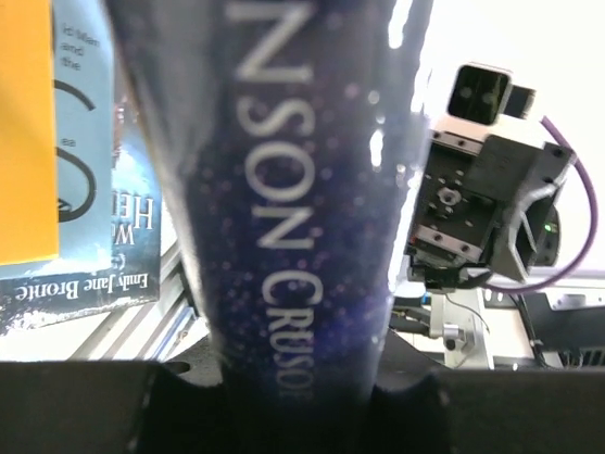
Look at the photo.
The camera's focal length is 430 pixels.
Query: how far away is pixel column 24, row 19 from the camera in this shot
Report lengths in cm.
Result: 19.3 centimeters, roughly.
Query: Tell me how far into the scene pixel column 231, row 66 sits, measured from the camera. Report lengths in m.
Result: Roughly 0.042 meters.
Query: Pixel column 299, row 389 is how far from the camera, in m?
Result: Somewhere near 0.069 meters.
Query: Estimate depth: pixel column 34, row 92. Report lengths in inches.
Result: Roughly 7.8 inches from the viewpoint.
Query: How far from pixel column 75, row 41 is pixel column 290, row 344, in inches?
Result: Just about 9.3 inches.
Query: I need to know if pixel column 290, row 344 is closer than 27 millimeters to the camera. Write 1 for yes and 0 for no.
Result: 0
